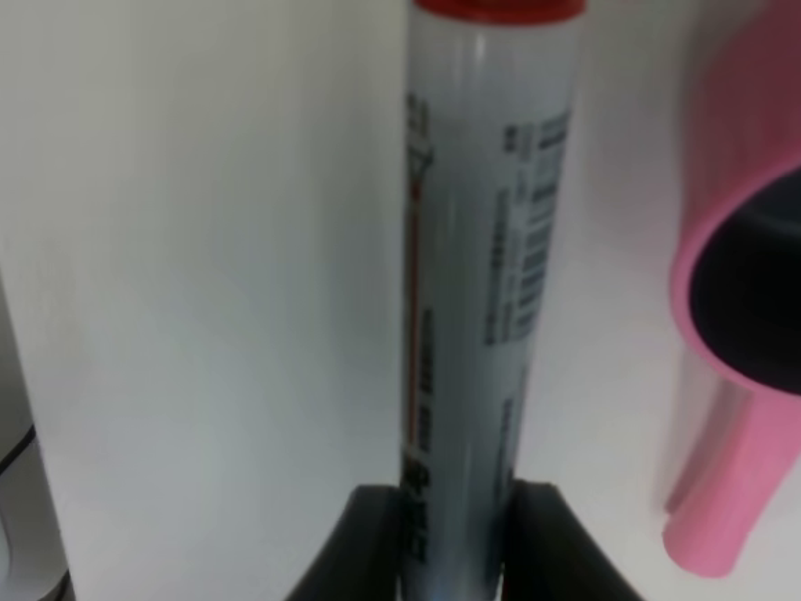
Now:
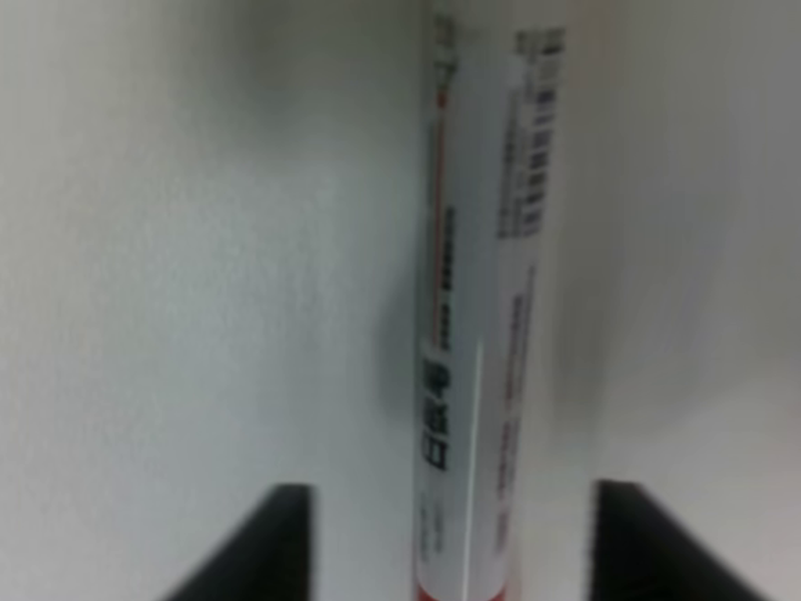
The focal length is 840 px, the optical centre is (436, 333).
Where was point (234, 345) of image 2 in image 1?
[249, 247]
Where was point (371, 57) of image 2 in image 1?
[316, 64]
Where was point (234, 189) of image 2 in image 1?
[245, 147]
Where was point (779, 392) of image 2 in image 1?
[566, 239]
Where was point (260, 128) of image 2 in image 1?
[258, 110]
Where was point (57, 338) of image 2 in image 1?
[140, 255]
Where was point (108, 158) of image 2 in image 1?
[173, 136]
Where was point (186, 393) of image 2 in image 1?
[220, 284]
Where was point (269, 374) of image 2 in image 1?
[270, 264]
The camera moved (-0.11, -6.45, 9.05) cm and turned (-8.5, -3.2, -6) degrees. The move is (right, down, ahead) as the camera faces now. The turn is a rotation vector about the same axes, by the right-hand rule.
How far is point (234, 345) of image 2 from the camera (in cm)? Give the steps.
In image 1: (249, 247)
Lens distortion: small
With the camera's turn undone = (249, 247) rotated by (8.5, 3.2, 6) degrees = (310, 103)
Parallax in y = 103 − 345 = -242 px
Pixels from centre = 103 − 333 = -230 px
Depth = (focal length × move down − pixels from centre × move ahead) / parallax = (840 × (-6.45) − (-230) × 9.05) / (-242) = (-5418 − (-2081.5)) / (-242) = -3336.5 / (-242) = 13.8 cm
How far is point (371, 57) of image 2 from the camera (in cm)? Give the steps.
In image 1: (316, 64)
Lens distortion: small
With the camera's turn undone = (316, 64) rotated by (8.5, 3.2, 6) degrees = (395, -89)
Parallax in y = -89 − 57 = -146 px
Pixels from centre = -89 − 333 = -422 px
Depth = (focal length × move down − pixels from centre × move ahead) / parallax = (840 × (-6.45) − (-422) × 9.05) / (-146) = (-5418 − (-3819.1)) / (-146) = -1598.9 / (-146) = 11.0 cm
